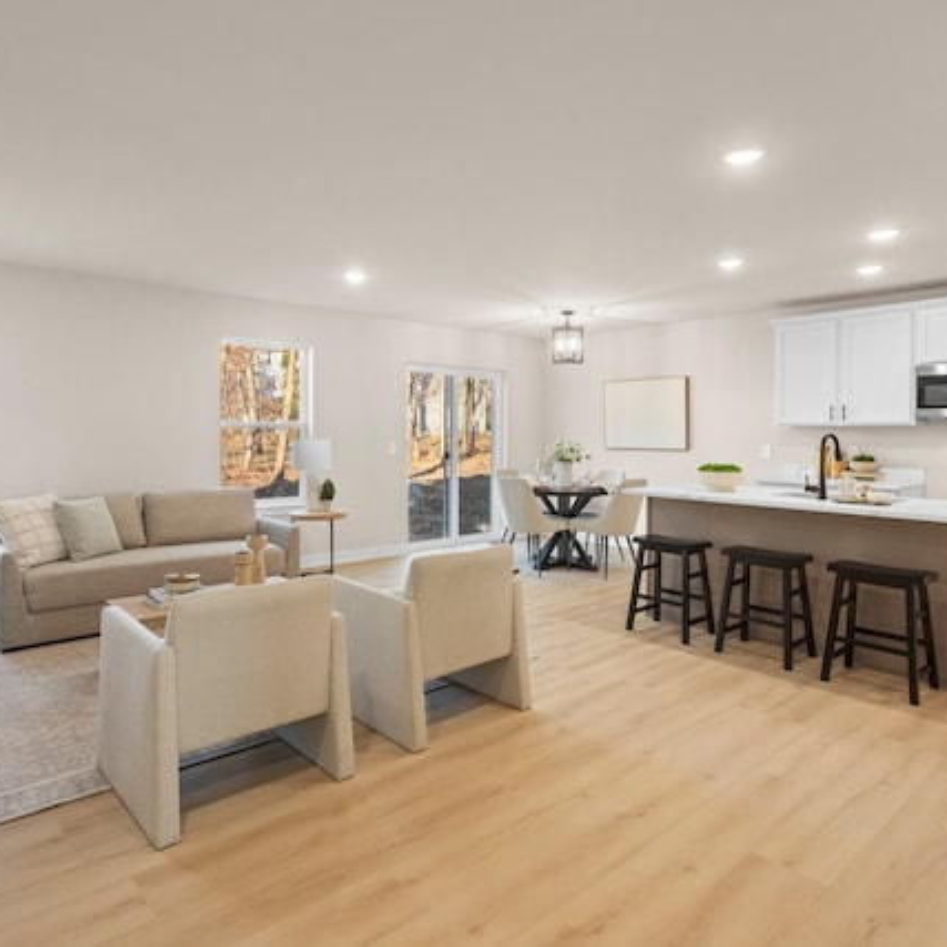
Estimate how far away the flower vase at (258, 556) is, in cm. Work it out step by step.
Endpoints: (257, 533), (257, 584)
Actual span ~ 20.8 cm
Span in the image = 584 - 533 = 51 px
Focal length ~ 740 px
Distance from the camera = focal length * actual span / span in the image = 740 * 20.8 / 51 = 301.8 cm
